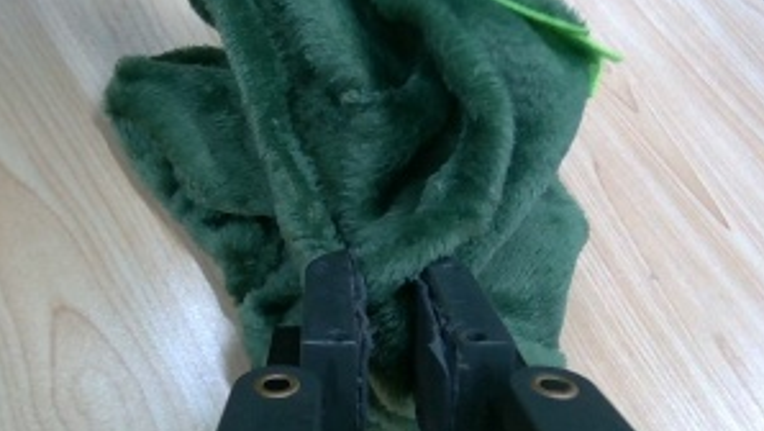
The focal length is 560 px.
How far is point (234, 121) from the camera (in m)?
0.172
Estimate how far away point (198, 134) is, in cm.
16.8
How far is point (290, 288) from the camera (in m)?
0.152
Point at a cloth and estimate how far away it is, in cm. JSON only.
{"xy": [370, 109], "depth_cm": 10.9}
